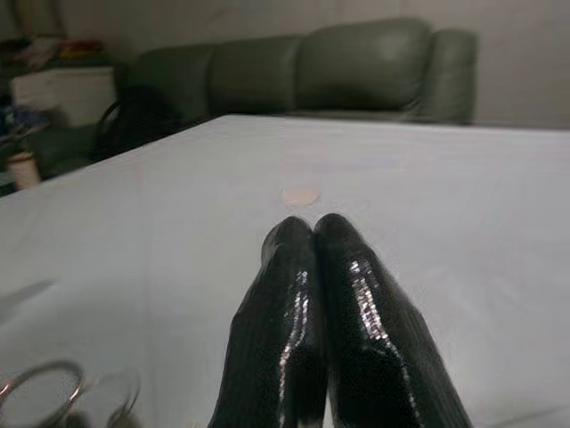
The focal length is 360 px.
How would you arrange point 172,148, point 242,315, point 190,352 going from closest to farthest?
point 242,315
point 190,352
point 172,148

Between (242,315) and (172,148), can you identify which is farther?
(172,148)

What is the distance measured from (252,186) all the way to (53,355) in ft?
0.884

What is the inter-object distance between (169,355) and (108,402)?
3.7cm

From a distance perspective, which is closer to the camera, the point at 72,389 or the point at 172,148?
the point at 72,389

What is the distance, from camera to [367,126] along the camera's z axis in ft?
2.673

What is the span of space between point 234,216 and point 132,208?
11.7 centimetres

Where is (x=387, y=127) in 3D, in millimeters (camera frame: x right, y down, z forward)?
(234, -193, 811)

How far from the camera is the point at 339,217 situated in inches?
3.56

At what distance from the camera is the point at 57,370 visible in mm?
187

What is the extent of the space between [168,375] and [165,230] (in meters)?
0.173

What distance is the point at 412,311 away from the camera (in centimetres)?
6.6

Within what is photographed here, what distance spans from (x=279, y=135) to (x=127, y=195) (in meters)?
0.459

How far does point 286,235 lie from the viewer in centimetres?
8.1

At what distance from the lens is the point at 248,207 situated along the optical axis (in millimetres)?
376

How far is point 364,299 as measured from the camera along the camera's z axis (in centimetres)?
6.4

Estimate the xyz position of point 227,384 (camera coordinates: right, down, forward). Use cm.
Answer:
(-0.9, 2.8, 5.9)

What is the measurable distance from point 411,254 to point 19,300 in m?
0.287

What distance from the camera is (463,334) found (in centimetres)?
20.6

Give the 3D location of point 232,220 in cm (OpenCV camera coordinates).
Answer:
(-4.9, 0.8, 34.9)

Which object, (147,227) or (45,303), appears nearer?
(45,303)

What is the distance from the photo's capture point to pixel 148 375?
18.4 cm

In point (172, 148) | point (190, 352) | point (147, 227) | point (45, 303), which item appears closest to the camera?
point (190, 352)
